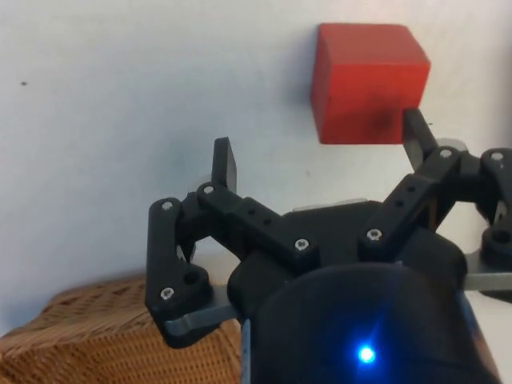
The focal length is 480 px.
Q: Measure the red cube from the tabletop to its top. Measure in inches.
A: 2
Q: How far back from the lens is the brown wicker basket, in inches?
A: 14
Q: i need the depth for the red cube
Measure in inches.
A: 9
